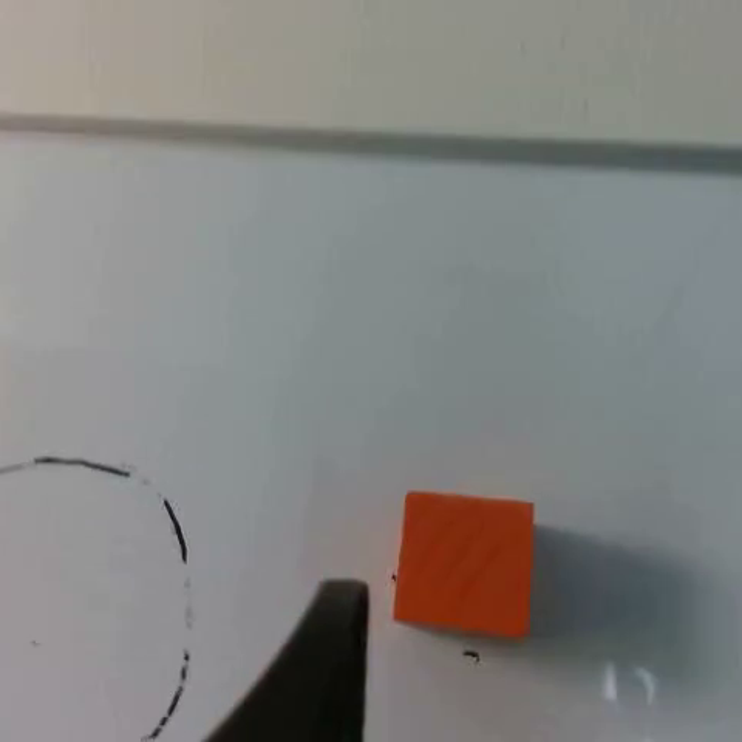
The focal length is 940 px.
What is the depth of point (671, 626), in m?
0.37
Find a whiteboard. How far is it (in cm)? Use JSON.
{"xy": [291, 336], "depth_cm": 42.9}
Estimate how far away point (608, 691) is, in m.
0.37
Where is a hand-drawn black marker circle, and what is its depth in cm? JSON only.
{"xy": [108, 470], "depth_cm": 41.9}
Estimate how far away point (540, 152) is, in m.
0.44
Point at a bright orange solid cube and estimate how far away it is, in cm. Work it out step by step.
Position in the image: (466, 549)
Opposite edges: (399, 557), (531, 571)
Span in the image = √((531 - 399)² + (571 - 557)²) = 133 px
Physical span ≈ 4.7 cm
Distance = focal length · physical span / span in the image = 940 · 4.7 / 133 = 33.2 cm
